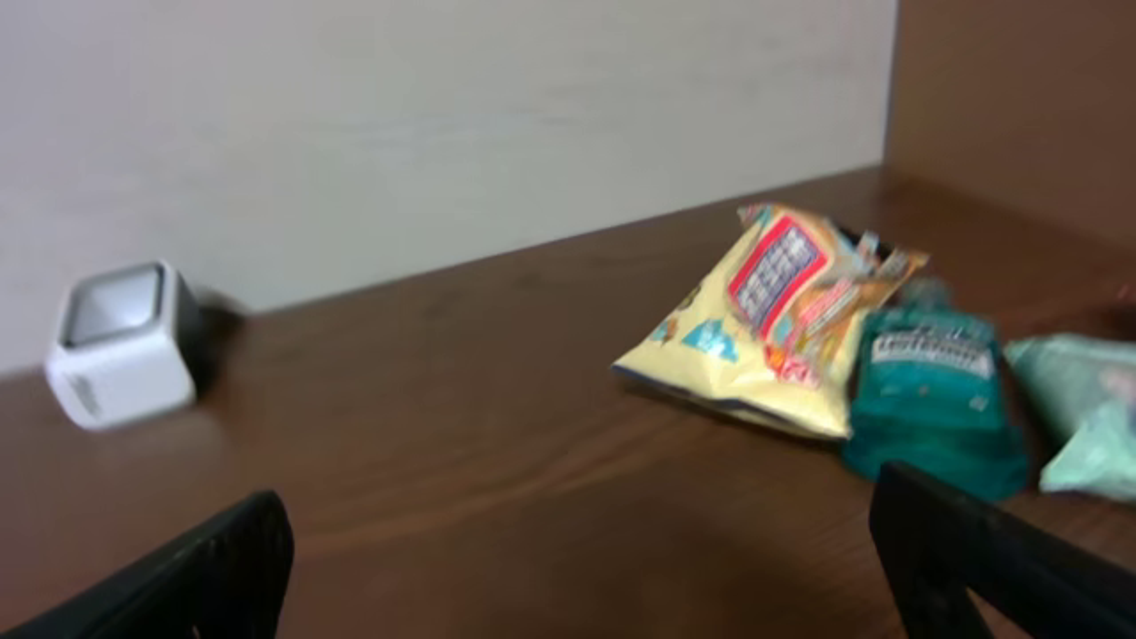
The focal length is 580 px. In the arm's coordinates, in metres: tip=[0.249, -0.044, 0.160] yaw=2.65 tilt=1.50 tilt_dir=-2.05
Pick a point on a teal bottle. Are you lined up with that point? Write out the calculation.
Teal bottle: at (934, 384)
Going straight down, the gripper lands: below the picture
Gap right in the picture ≈ 0.179 m
Gap up in the picture ≈ 0.187 m
Picture right, in the arm's axes = (cos(yaw), sin(yaw)) = (cos(2.65), sin(2.65)) = (-0.882, 0.472)
Picture up, in the arm's axes = (-sin(yaw), cos(yaw)) = (-0.472, -0.882)
Move = gap right * picture right + gap up * picture up = 0.179 * (-0.882, 0.472) + 0.187 * (-0.472, -0.882) = (-0.246, -0.080) m
New position = tip + move = (0.249, -0.044) + (-0.246, -0.080) = (0.003, -0.124) m
Distance to move = sqrt((-0.246)^2 + (-0.080)^2) = 0.259 m
Lined up (within 0.02 m)? 0.259 >= 0.02, so no
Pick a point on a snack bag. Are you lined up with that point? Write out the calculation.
Snack bag: at (774, 311)
Going straight down, the gripper lands: below the picture
Gap right in the picture ≈ 0.117 m
Gap up in the picture ≈ 0.256 m
Picture right, in the arm's axes = (cos(yaw), sin(yaw)) = (cos(2.65), sin(2.65)) = (-0.882, 0.472)
Picture up, in the arm's axes = (-sin(yaw), cos(yaw)) = (-0.472, -0.882)
Move = gap right * picture right + gap up * picture up = 0.117 * (-0.882, 0.472) + 0.256 * (-0.472, -0.882) = (-0.224, -0.171) m
New position = tip + move = (0.249, -0.044) + (-0.224, -0.171) = (0.025, -0.215) m
Distance to move = sqrt((-0.224)^2 + (-0.171)^2) = 0.282 m
Lined up (within 0.02 m)? 0.282 >= 0.02, so no
